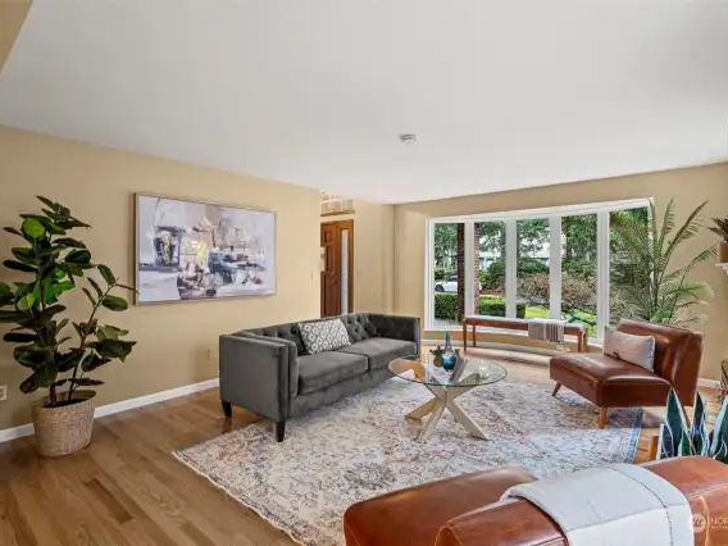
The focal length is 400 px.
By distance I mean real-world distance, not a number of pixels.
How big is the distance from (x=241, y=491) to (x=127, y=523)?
57cm

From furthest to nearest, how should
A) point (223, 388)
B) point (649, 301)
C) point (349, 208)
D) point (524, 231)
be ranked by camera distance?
1. point (349, 208)
2. point (524, 231)
3. point (649, 301)
4. point (223, 388)

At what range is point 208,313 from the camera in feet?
14.4

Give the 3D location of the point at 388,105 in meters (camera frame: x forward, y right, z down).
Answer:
(2.75, 0.17, -1.14)

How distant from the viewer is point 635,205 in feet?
16.1

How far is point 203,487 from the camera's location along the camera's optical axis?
2424 millimetres

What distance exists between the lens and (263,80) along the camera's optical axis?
2.39 m

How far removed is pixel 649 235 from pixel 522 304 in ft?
6.40

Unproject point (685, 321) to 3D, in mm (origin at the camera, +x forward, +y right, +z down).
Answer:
(4357, 3520, 526)

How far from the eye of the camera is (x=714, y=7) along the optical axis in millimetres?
1703

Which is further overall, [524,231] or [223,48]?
[524,231]

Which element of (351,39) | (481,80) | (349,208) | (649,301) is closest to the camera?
(351,39)

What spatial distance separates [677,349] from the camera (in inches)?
128

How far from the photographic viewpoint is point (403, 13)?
1757 millimetres

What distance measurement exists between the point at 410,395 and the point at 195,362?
2269 mm

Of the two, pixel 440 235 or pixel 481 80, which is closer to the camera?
pixel 481 80

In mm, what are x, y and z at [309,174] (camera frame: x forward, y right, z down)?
(4728, -633, -1145)

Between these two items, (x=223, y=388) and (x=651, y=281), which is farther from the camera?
(x=651, y=281)

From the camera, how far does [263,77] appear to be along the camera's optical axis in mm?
2360

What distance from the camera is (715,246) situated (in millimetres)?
4124

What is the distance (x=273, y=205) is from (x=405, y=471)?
3518 mm

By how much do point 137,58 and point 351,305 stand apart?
5617mm

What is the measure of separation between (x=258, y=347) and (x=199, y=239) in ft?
5.52
